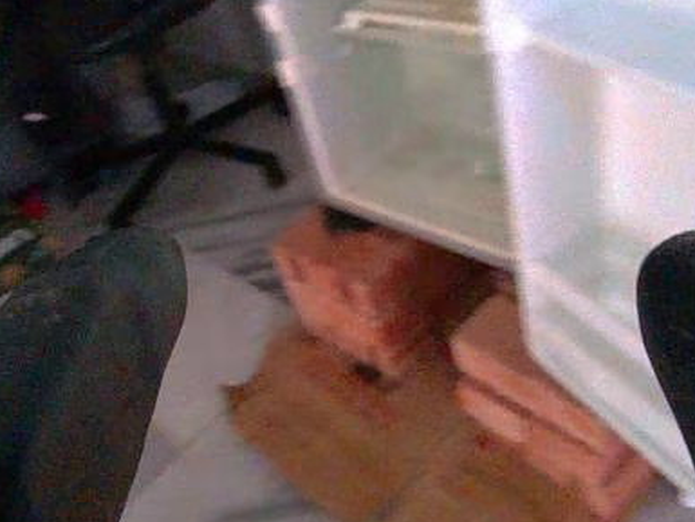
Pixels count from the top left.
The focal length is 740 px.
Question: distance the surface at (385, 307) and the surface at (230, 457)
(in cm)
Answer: 31.2 cm

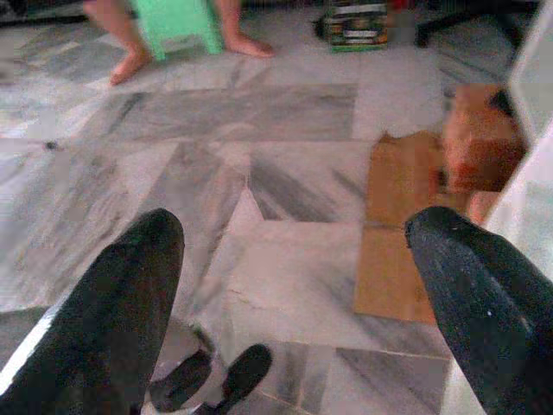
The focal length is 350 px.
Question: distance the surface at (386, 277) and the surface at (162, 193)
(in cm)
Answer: 70.2 cm

